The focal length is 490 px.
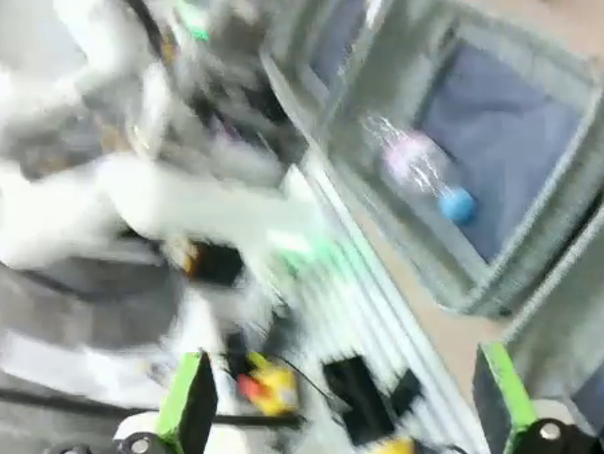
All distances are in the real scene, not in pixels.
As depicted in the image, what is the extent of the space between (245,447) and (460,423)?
0.45 meters

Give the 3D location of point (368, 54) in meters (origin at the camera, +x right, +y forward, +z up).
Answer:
(0.072, 0.510, 0.191)

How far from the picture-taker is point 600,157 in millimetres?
292

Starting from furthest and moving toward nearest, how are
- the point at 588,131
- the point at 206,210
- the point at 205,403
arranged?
the point at 206,210, the point at 588,131, the point at 205,403

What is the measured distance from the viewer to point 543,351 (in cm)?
32.7

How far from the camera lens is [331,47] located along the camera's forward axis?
0.77 metres

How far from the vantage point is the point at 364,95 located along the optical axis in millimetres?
540

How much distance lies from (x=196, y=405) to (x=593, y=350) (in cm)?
31.0

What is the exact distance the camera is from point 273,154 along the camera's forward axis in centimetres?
248.7

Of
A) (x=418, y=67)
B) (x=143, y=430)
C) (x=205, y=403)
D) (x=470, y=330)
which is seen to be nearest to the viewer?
(x=143, y=430)

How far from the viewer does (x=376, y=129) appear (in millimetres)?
563

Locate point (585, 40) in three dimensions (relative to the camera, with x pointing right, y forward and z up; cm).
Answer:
(25.9, 37.1, 17.4)

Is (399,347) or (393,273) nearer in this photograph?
(393,273)

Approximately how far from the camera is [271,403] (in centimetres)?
89.1

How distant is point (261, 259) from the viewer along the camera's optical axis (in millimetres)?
964

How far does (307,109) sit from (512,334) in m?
0.49

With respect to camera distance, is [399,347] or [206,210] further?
[206,210]

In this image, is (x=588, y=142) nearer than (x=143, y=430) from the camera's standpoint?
No

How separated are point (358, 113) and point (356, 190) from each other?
0.337 feet

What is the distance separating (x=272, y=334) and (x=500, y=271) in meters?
0.72

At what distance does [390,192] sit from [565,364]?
0.28 meters

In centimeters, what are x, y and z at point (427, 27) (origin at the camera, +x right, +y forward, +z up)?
(13.9, 50.2, 22.5)

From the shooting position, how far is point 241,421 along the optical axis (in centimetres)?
68.0
